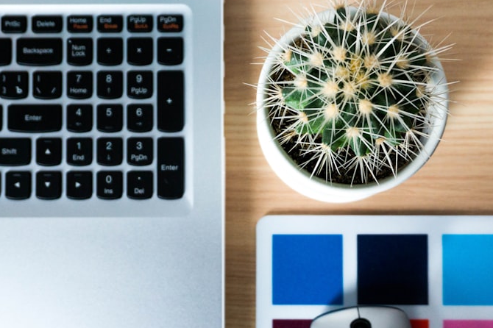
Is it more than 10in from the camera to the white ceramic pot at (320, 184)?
yes

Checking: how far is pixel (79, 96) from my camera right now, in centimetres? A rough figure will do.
43cm

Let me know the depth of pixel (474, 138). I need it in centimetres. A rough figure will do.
47cm

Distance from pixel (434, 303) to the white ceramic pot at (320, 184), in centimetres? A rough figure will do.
12cm

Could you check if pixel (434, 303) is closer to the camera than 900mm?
yes

